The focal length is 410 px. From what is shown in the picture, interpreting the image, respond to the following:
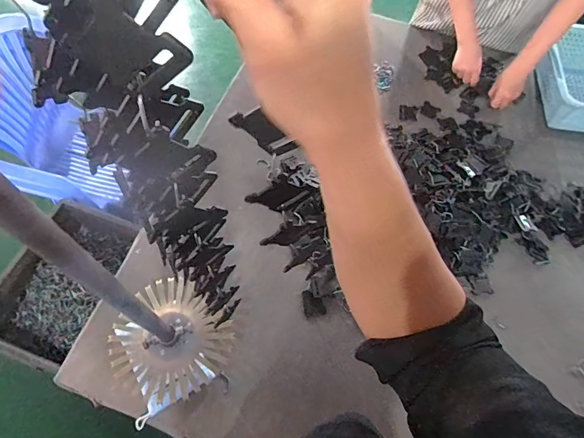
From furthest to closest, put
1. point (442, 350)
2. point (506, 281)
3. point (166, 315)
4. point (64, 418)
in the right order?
point (64, 418) → point (506, 281) → point (166, 315) → point (442, 350)

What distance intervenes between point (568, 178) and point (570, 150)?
0.085 metres

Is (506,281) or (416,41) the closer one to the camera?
(506,281)

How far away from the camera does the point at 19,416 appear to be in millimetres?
1314

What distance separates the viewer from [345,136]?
17.1 centimetres

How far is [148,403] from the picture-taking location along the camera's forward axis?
69.7 cm

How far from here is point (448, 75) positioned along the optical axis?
3.762ft

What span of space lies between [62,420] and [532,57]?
1788mm

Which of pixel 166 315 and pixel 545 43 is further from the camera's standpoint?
pixel 545 43

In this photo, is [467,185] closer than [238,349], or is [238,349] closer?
[238,349]

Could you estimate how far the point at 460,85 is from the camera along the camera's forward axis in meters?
1.133

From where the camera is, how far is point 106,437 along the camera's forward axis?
1.360 m

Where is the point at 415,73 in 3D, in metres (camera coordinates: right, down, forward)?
(0.356, -0.420, 1.176)

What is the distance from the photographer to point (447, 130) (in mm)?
1062

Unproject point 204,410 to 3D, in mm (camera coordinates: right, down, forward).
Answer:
(-156, 344, 727)

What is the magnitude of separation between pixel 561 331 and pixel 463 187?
36.3 cm

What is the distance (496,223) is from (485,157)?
0.181 meters

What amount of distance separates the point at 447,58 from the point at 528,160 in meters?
0.375

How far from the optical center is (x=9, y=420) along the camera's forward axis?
1302mm

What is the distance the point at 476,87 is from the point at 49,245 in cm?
113.4

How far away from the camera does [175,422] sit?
715 millimetres

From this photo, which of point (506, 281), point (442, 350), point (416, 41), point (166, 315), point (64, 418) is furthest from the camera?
point (64, 418)

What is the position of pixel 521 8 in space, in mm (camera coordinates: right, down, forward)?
(581, -534, 1037)
